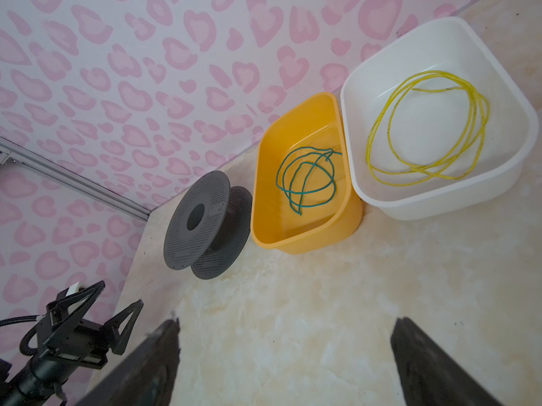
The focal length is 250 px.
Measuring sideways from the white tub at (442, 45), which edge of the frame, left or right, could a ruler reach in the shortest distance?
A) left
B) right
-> B
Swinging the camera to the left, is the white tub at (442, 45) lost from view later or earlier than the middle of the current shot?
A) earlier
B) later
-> A
